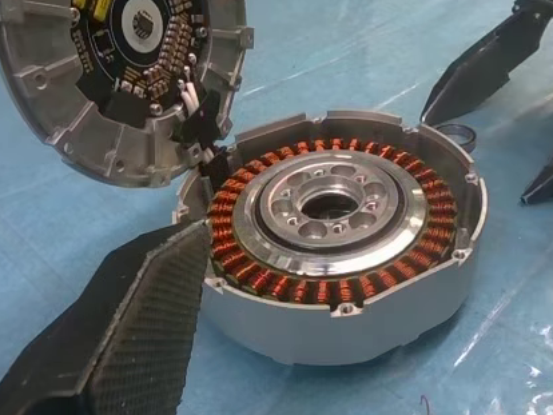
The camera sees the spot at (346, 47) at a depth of 32.6 cm.
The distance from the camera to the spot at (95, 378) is 6.4 cm.
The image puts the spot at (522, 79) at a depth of 27.2 cm.
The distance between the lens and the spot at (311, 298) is 14.1 cm.
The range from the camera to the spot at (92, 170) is 15.1 cm.
